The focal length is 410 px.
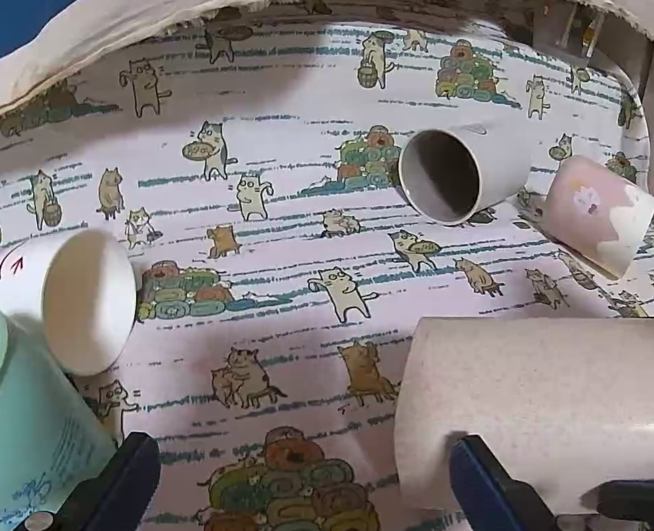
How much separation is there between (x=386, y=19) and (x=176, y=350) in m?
0.370

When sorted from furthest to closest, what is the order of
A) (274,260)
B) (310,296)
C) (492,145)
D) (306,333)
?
(492,145), (274,260), (310,296), (306,333)

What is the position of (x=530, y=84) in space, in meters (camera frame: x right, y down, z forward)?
(0.223, -0.206, 0.380)

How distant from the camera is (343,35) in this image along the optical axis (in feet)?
1.036

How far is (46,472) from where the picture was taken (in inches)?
4.15

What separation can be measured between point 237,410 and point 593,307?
26.6 centimetres

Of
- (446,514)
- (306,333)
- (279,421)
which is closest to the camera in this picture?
(446,514)

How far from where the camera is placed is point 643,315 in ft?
0.884

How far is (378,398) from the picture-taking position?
201 mm

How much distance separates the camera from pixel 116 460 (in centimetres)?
8.6

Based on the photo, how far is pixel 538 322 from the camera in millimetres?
137

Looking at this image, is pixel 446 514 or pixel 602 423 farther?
pixel 446 514

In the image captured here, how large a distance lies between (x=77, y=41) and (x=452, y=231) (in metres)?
0.308

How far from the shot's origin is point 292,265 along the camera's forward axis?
0.935 ft

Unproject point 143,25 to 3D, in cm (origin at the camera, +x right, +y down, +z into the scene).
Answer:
(-10.2, -14.6, 19.3)

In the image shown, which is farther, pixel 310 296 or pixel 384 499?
pixel 310 296

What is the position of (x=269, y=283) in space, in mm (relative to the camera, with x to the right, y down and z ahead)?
(-37, 11, 268)

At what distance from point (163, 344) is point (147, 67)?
0.731ft

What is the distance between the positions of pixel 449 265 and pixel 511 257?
0.062 metres

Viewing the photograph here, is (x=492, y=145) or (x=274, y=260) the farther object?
(x=492, y=145)

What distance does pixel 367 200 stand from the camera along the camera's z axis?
1.194ft

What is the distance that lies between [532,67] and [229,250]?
1.218 feet

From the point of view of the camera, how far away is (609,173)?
0.288 metres
